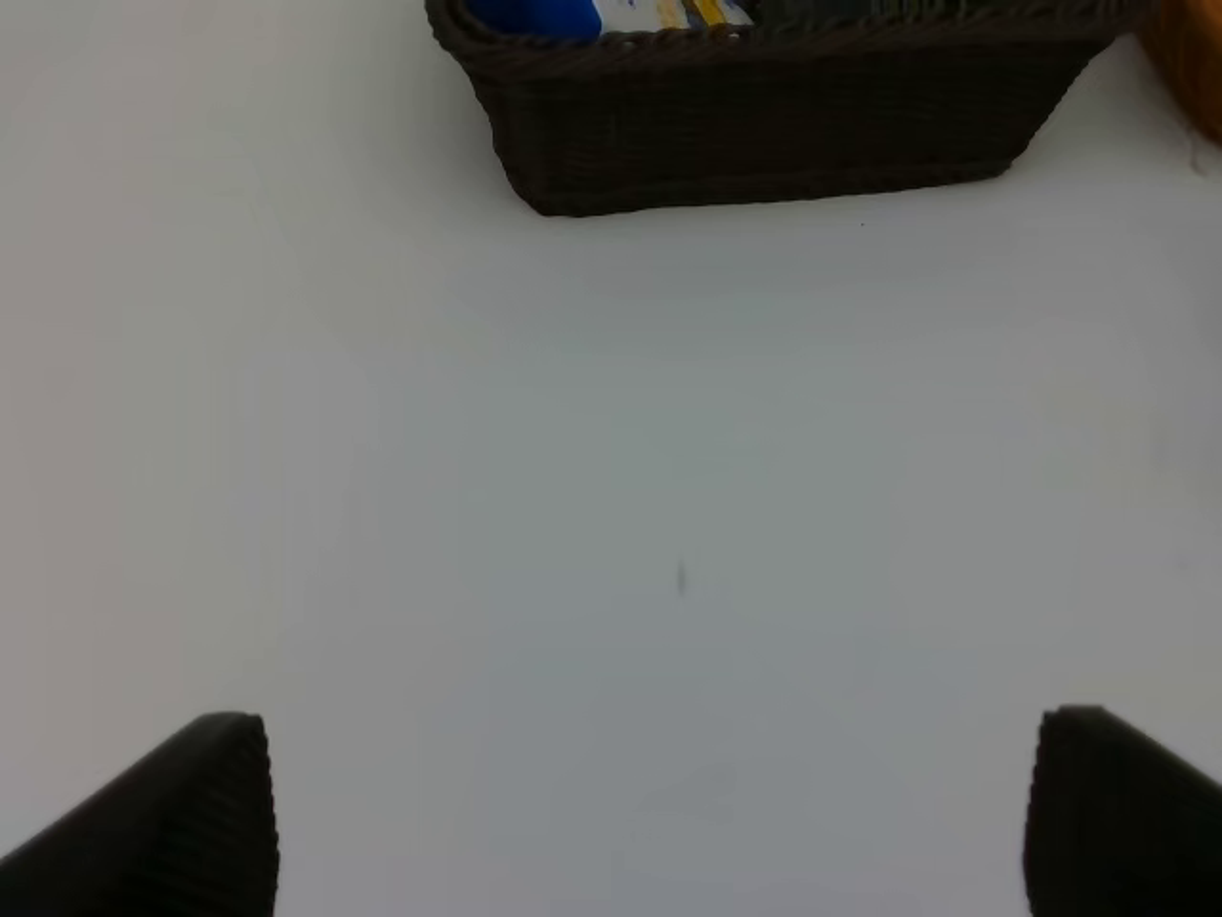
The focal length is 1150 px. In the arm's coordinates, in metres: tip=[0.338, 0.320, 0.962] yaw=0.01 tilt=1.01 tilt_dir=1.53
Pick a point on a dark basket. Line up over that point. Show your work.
Dark basket: pixel (764, 115)
Going straight down, the gripper lands: below the image
Error right in the image ≈ 0.074 m
Error up in the image ≈ 0.343 m
Image right, in the arm's axes = (cos(yaw), sin(yaw)) = (cos(0.01), sin(0.01)) = (1.000, 0.010)
Image up, in the arm's axes = (-sin(yaw), cos(yaw)) = (-0.010, 1.000)
Move = error right × image right + error up × image up = 0.074 × (1.000, 0.010) + 0.343 × (-0.010, 1.000) = (0.071, 0.344) m
Target = tip + move = (0.338, 0.320) + (0.071, 0.344) = (0.409, 0.664) m
Length of the move = √(0.071² + 0.344²) = 0.351 m
Already lined up (within 0.02 m)? 0.351 ≥ 0.02, so no
